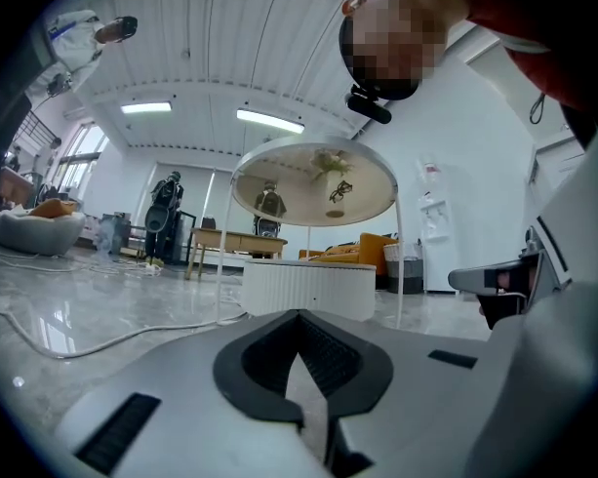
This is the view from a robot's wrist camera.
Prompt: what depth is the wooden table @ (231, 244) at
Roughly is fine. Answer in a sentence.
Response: Measured from the camera, the wooden table @ (231, 244) is 1.2 m away.

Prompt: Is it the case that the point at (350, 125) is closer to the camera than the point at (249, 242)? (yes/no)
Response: no

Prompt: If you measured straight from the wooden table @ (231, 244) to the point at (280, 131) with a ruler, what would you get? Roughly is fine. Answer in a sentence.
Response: The Euclidean distance from the wooden table @ (231, 244) to the point at (280, 131) measures 2.7 m.

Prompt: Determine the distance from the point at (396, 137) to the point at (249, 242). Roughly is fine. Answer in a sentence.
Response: Taking depth into account, the point at (396, 137) and the point at (249, 242) are 2.4 m apart.

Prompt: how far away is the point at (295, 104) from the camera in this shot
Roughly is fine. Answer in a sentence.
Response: Judging by eye, the point at (295, 104) is 2.0 m from the camera.

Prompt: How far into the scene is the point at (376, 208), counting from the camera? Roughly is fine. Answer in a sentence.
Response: The z-distance from the camera to the point at (376, 208) is 0.5 m.

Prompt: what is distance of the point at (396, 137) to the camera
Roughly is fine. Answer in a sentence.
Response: From where the picture was taken, the point at (396, 137) is about 1.7 m away.

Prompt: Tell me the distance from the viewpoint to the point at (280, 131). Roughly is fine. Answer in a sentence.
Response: The distance between the camera and the point at (280, 131) comes out to 2.6 m.

